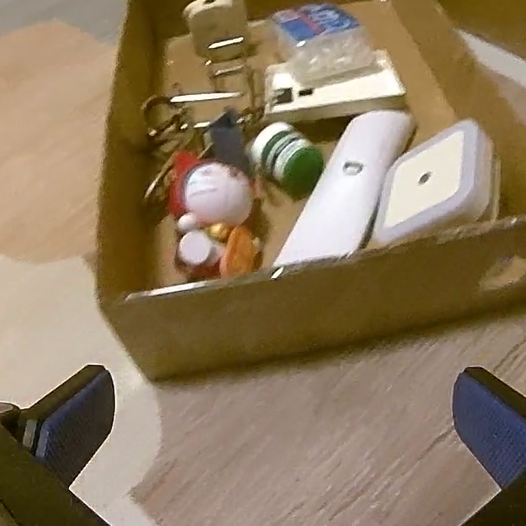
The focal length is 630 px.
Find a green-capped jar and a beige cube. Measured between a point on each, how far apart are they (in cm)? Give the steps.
Green-capped jar: at (286, 156), depth ≈ 35.6 cm
Beige cube: at (215, 18), depth ≈ 45.7 cm
Difference in the image plane ≈ 13.0 cm
Depth difference = 45.7 - 35.6 = 10.1 cm
Total distance = sqrt(difference in the image plane^2 + depth difference^2) = sqrt(13.0^2 + 10.1^2) = 16.5 cm
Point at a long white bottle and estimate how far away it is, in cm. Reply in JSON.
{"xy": [344, 197], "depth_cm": 34.6}
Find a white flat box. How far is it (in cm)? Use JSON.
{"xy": [335, 92], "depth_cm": 41.8}
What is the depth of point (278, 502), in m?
0.246
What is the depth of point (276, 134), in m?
0.365
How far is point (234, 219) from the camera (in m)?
0.330
